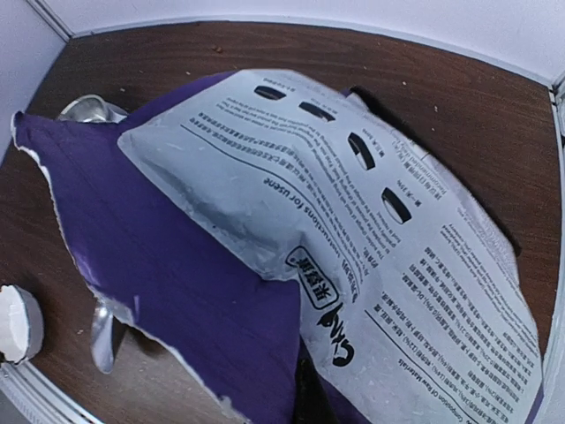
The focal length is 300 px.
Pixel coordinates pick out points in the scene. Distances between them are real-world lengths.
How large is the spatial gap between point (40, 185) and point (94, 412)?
417mm

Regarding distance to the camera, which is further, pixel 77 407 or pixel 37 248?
pixel 37 248

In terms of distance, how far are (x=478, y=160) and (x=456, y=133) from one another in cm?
4.6

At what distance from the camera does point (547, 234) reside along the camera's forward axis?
0.294m

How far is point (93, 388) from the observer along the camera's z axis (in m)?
0.323

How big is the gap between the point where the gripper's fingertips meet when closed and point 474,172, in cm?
35.6

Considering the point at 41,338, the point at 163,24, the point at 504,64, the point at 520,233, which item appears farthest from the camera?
the point at 163,24

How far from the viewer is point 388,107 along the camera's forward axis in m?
0.374

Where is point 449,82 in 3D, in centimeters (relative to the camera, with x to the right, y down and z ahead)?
(24.3, -19.0, 37.4)

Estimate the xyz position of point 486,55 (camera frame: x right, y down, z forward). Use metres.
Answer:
(0.339, -0.263, 0.381)

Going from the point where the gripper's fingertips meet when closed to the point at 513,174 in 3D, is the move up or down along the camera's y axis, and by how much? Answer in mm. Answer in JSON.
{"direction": "up", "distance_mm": 103}

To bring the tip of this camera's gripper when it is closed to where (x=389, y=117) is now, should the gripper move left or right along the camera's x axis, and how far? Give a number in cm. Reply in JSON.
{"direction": "right", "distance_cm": 13.5}

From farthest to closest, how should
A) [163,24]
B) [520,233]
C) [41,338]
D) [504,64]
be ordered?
[163,24] > [504,64] > [41,338] > [520,233]

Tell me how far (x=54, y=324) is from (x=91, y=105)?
14.18 inches

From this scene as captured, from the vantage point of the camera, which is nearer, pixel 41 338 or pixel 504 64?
pixel 41 338

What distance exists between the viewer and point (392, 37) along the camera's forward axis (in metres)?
0.410

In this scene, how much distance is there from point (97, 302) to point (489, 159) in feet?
1.898

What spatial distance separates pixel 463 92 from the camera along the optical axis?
0.366 meters

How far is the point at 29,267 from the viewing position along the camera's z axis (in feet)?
1.291

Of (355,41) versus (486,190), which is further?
(355,41)

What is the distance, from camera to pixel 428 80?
0.378 meters

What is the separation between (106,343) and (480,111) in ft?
1.886

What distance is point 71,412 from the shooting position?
1.026 feet

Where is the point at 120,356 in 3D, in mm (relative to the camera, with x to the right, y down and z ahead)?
(-227, 199, 331)

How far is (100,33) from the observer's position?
0.547m

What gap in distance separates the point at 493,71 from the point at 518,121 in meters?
0.098

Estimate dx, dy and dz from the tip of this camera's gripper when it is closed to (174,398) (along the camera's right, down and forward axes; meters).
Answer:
(-0.144, 0.183, 0.216)
